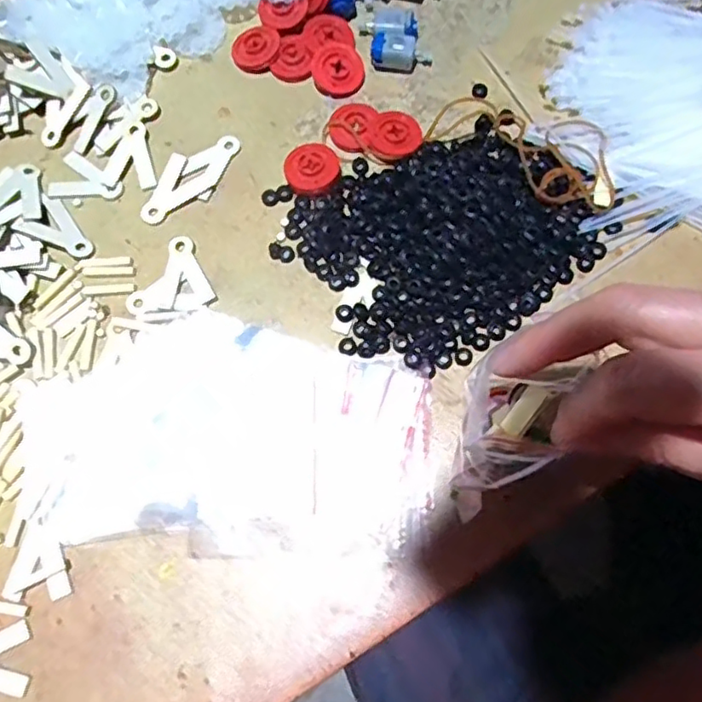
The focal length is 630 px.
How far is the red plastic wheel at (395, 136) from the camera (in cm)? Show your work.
Edges: (368, 136), (423, 136)
Physical span ≈ 3.3 cm
Apparent span = 423 - 368 = 55 px
Depth = focal length * physical span / apparent span = 630 * 3.3 / 55 = 37.8 cm
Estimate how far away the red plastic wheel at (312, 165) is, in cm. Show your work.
Edges: (283, 169), (341, 169)
Physical span ≈ 3.4 cm
Apparent span = 341 - 283 = 58 px
Depth = focal length * physical span / apparent span = 630 * 3.4 / 58 = 36.9 cm
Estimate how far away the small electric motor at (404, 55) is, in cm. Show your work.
Edges: (370, 52), (432, 59)
Physical span ≈ 3.9 cm
Apparent span = sqrt((432 - 370)^2 + (59 - 52)^2) = 62 px
Depth = focal length * physical span / apparent span = 630 * 3.9 / 62 = 39.6 cm
